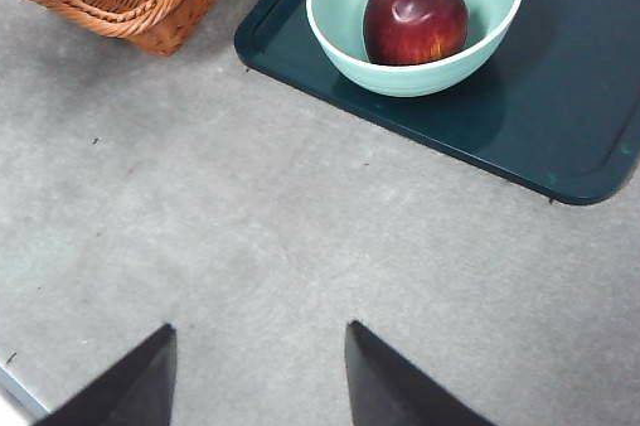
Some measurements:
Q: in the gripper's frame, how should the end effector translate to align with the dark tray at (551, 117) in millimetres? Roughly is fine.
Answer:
right 168, up 0
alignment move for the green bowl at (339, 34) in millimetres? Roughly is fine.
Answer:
right 51, up 42
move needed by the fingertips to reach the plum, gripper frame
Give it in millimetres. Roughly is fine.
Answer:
right 87, up 56, forward 229
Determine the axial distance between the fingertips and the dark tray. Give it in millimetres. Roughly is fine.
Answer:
219
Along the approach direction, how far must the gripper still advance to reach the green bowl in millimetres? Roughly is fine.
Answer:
273
